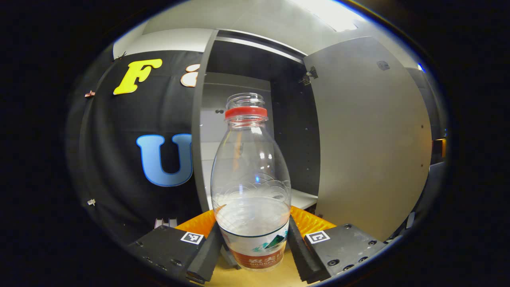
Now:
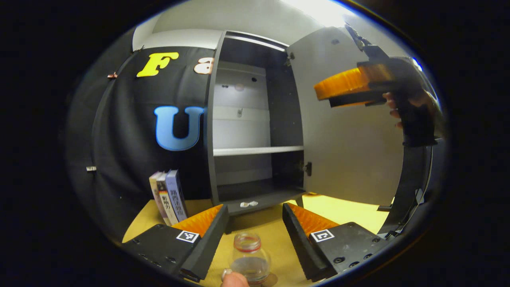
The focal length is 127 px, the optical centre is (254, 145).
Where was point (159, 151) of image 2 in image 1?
[149, 186]
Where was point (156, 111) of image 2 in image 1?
[138, 141]
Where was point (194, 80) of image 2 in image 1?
[181, 96]
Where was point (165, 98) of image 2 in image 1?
[147, 123]
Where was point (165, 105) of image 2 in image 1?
[148, 134]
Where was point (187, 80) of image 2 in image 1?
[172, 97]
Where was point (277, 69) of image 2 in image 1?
[288, 86]
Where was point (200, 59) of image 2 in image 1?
[188, 67]
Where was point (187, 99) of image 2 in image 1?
[174, 123]
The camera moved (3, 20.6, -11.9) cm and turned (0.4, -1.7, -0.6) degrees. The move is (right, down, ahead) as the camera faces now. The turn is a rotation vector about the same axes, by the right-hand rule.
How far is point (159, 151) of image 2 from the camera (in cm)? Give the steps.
In image 1: (149, 186)
Lens distortion: too large to triangulate
Depth: about 58.4 cm
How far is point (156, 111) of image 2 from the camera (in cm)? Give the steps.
In image 1: (138, 141)
Lens distortion: too large to triangulate
Depth: about 57.6 cm
